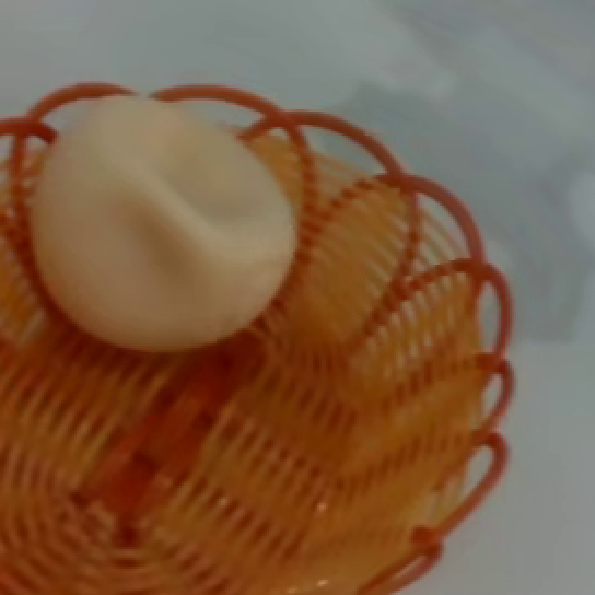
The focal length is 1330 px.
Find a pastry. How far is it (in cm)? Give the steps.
Position in the image: (162, 219)
Opposite edges: (38, 178), (283, 283)
Size in pixels = √((283 - 38)² + (283 - 178)²) = 267 px
True size ≈ 5.8 cm
Distance from the camera = focal length · true size / size in pixels = 1330 · 5.8 / 267 = 28.9 cm
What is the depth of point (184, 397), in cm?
30.7
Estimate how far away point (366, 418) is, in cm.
31.1
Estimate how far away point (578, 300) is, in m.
0.398
